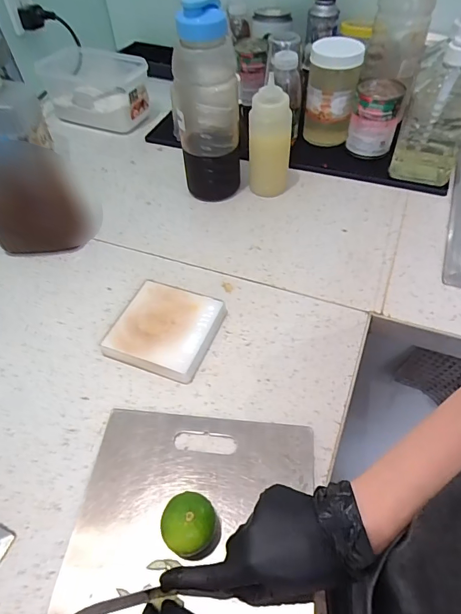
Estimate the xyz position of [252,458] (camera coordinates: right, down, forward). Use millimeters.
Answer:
(23, 160, 431)

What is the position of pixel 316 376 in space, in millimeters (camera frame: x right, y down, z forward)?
(103, 83, 492)

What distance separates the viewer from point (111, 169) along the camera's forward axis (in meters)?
0.761

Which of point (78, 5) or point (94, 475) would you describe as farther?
point (78, 5)

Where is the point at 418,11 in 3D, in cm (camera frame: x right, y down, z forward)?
(31.2, -49.0, 68.4)

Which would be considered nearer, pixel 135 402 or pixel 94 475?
pixel 94 475

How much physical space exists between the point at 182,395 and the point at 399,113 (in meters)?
0.591

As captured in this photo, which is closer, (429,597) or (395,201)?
(429,597)

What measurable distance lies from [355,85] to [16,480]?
0.763 meters

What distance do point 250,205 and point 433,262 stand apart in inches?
11.78

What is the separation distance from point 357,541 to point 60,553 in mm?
271

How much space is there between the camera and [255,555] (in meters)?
0.313

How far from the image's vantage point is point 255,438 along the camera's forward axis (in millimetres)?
443

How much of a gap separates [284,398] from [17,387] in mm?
318

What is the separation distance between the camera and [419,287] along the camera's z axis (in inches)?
22.66

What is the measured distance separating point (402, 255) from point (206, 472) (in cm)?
42.2

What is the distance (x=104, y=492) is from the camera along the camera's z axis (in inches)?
16.13

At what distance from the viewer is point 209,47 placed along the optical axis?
543 mm

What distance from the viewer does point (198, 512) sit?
35.9cm

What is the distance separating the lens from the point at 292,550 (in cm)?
31.4

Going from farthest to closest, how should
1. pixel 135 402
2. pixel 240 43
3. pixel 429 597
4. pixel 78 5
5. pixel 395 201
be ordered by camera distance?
pixel 78 5 → pixel 240 43 → pixel 395 201 → pixel 135 402 → pixel 429 597

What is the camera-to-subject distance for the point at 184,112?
1.955ft

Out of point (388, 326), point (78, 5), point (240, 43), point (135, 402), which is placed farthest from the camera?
point (78, 5)
